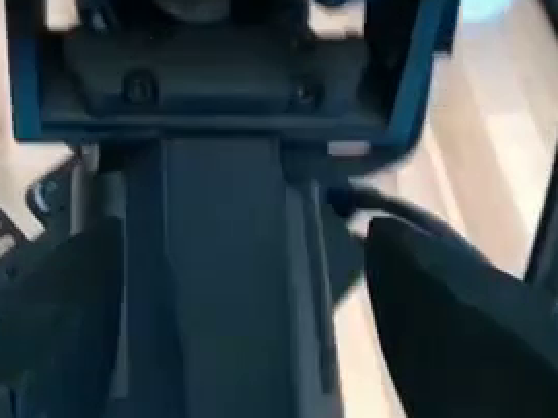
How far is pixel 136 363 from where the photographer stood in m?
0.112

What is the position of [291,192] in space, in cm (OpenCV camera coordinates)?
(0.2, -0.3, 13.1)

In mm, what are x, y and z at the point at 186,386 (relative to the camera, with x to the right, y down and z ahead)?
(-15, 28, 109)

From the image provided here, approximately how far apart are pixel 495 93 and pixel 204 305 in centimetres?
52.3

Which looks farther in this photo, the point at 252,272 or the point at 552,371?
the point at 252,272

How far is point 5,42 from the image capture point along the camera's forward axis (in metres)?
0.495

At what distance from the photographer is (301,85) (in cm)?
12.3

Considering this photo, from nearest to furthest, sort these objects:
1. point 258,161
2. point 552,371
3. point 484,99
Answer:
1. point 552,371
2. point 258,161
3. point 484,99

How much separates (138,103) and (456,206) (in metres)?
0.446

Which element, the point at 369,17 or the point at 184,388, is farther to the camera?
the point at 369,17

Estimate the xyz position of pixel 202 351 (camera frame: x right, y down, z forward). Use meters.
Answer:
(-0.013, 0.023, 0.110)

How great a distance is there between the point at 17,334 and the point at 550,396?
5.2 centimetres

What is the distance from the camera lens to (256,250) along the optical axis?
117 millimetres

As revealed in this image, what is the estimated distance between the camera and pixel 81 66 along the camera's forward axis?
4.44 inches

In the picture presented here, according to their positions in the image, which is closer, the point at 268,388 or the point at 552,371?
the point at 552,371

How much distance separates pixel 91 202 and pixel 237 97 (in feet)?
0.119

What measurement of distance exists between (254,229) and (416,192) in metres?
0.425

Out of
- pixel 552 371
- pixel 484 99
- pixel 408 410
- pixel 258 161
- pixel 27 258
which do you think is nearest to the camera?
pixel 552 371

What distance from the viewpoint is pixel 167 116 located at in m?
0.118

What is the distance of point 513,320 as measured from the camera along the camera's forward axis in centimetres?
7.7

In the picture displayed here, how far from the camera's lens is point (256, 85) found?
11.8 centimetres

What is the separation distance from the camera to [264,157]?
12.2cm

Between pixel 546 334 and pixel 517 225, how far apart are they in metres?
0.489
